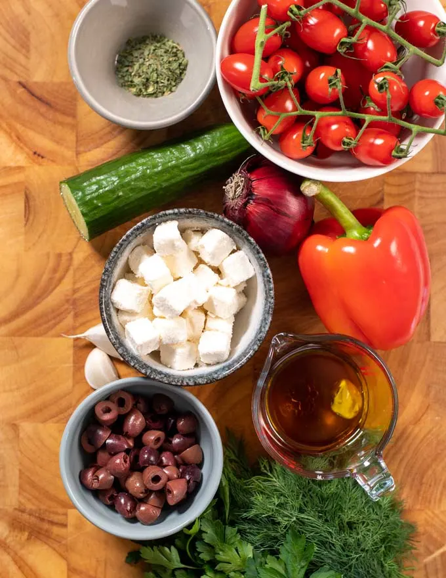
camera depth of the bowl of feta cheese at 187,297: 57cm
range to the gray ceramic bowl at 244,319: 61cm
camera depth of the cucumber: 62cm
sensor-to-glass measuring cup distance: 63cm
